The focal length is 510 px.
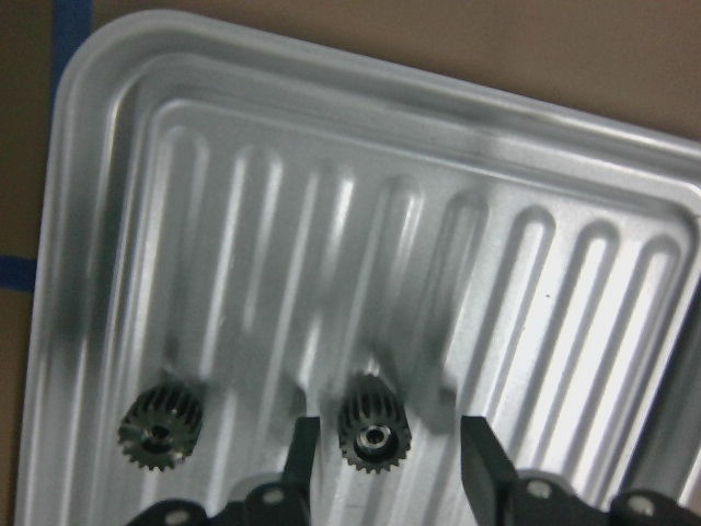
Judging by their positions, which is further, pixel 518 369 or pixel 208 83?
pixel 518 369

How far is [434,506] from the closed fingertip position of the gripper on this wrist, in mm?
29

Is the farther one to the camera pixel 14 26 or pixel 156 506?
pixel 14 26

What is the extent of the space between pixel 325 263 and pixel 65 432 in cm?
9.4

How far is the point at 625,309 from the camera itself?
0.514ft

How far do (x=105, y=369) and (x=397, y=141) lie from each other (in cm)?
10.9

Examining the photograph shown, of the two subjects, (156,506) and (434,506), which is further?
(434,506)

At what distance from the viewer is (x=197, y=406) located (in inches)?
6.05

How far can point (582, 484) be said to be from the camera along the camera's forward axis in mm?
169

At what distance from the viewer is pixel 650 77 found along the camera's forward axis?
143mm

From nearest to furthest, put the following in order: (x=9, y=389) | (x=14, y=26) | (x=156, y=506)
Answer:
(x=156, y=506) → (x=14, y=26) → (x=9, y=389)

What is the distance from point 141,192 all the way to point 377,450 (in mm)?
101

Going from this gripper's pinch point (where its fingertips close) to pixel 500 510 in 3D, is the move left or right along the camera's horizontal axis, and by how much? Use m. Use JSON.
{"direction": "right", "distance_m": 0.024}

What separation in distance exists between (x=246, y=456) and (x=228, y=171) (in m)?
0.089

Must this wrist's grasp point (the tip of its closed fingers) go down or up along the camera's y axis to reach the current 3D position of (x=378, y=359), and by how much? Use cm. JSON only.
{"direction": "up", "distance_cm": 2.8}

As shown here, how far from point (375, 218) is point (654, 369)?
4.02 inches

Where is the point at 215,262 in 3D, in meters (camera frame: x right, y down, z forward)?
(-0.040, 0.000, 0.148)

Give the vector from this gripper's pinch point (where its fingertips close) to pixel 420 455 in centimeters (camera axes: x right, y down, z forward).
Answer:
(1.0, 0.4, 0.4)

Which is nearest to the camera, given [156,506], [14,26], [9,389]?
[156,506]

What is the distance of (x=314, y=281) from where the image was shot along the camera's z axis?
150mm

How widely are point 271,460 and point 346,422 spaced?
0.031 m

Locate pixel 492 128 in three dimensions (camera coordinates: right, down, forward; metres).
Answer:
(0.039, -0.038, 0.143)

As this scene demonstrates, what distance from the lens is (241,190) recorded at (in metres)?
0.144

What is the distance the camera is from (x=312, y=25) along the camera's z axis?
0.137m

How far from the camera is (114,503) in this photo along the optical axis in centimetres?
16.3

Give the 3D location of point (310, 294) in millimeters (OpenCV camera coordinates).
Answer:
(-13, 9, 151)

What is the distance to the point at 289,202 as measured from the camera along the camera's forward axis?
14.5 cm
